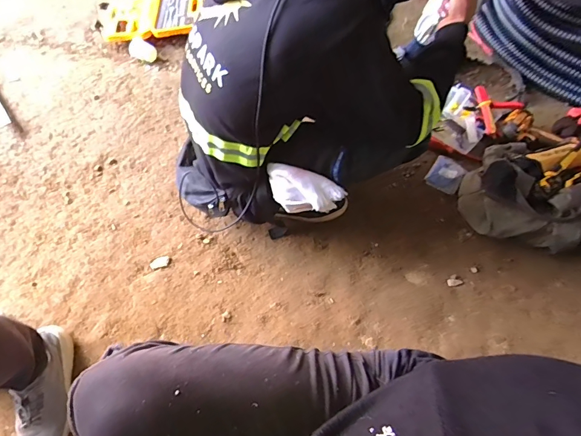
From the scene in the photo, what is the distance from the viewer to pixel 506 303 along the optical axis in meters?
0.988

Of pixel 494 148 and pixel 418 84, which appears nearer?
pixel 418 84

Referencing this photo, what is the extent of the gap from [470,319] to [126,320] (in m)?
0.846

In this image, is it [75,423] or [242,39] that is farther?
[242,39]

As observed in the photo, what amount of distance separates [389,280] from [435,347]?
19.0cm

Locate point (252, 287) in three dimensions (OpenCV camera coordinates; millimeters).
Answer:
(-103, 183, 972)

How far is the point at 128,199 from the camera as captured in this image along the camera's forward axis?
110.4 cm

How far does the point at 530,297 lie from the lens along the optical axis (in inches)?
39.13

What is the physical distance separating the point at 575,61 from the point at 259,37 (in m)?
1.142

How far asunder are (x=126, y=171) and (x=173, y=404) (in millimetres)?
961

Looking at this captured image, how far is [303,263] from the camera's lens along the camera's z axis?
3.343 ft

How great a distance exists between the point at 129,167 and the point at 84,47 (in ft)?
2.108

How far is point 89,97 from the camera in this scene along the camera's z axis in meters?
1.275

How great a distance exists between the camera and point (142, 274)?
97.3cm

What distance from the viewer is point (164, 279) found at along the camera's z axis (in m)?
0.970

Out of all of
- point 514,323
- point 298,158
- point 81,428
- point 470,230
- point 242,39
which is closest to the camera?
point 81,428

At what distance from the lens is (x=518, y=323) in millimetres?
963

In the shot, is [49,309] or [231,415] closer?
[231,415]

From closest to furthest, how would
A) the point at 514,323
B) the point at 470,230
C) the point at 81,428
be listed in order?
the point at 81,428 < the point at 514,323 < the point at 470,230

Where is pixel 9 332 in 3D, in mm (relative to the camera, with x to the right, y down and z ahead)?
(-451, 183, 553)

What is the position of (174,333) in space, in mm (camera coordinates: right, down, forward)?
(-288, 286, 892)

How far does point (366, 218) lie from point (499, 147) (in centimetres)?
39.9

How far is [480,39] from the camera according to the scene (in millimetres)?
1487
